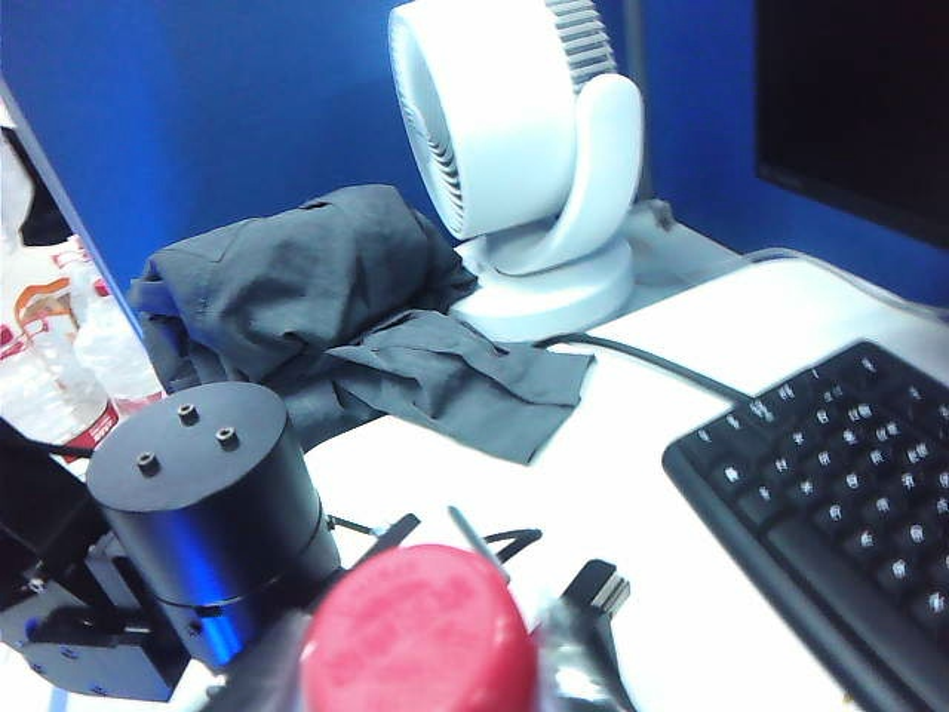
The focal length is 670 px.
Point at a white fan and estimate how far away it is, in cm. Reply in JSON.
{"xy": [519, 149], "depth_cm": 50.5}
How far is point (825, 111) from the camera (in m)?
0.334
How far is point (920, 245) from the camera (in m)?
0.478
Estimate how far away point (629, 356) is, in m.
0.503
